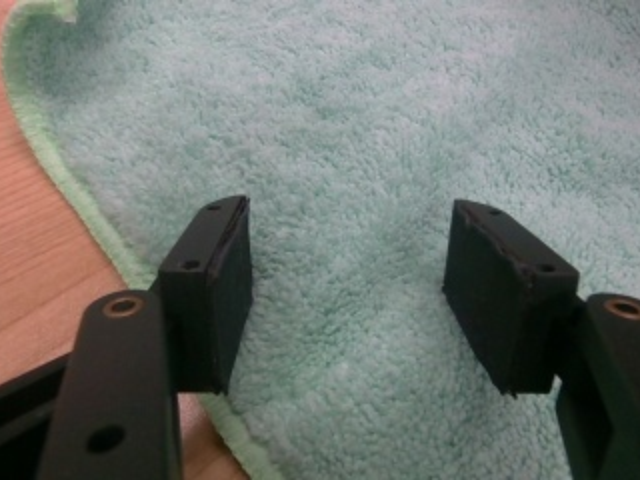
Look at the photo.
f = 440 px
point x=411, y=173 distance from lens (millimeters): 116
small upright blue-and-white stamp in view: no
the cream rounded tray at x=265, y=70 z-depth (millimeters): no cream rounded tray in this image
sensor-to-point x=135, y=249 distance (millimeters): 104
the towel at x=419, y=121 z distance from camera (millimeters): 127
